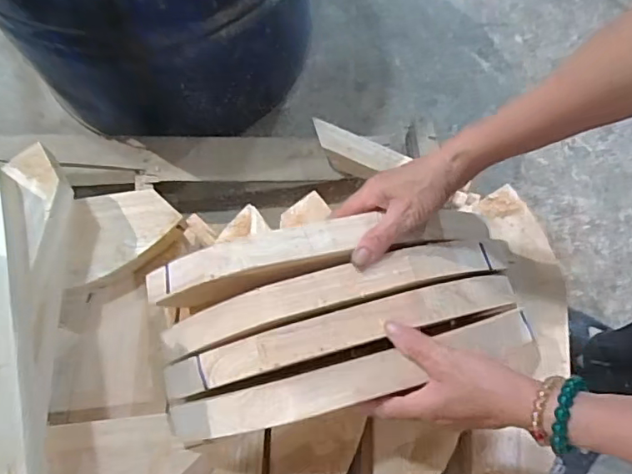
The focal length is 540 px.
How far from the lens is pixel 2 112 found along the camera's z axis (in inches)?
41.00

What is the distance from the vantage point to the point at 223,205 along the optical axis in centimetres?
103.0

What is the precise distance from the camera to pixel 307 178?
952 millimetres

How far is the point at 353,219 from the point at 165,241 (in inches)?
8.39

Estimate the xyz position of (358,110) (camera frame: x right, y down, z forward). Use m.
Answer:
(0.082, -0.245, 1.044)

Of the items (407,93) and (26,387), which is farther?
(407,93)

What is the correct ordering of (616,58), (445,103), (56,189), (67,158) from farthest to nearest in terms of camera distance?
1. (445,103)
2. (67,158)
3. (56,189)
4. (616,58)

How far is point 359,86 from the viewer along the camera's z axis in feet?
3.490

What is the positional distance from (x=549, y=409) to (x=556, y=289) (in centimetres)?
22.2

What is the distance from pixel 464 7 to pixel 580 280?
1.951 ft

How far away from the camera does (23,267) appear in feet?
1.525

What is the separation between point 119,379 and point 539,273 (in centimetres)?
43.8

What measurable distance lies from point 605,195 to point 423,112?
1.208ft

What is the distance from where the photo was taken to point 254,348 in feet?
1.486

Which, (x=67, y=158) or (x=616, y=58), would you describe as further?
(x=67, y=158)

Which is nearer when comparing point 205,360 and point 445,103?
point 205,360

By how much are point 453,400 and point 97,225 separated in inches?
15.06

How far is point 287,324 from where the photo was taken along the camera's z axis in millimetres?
455

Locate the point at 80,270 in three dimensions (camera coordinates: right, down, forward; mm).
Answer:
(-235, 34, 539)

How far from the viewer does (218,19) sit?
758 millimetres

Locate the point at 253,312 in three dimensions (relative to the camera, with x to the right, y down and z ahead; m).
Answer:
(-0.053, 0.065, 0.462)

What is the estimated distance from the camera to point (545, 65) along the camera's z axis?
1.066 metres

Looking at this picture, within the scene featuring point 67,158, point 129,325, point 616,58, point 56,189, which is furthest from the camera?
point 67,158
